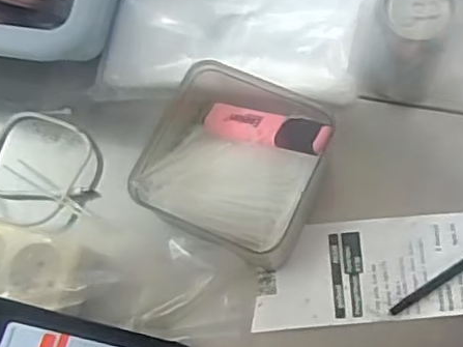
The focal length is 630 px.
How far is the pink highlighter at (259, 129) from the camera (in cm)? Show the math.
Edge pixels: (205, 117), (329, 140)
Physical span ~ 9.2 cm
Apparent span = sqrt((329 - 205)**2 + (140 - 117)**2) = 126 px
Distance from the camera = focal length * physical span / apparent span = 630 * 9.2 / 126 = 46.0 cm
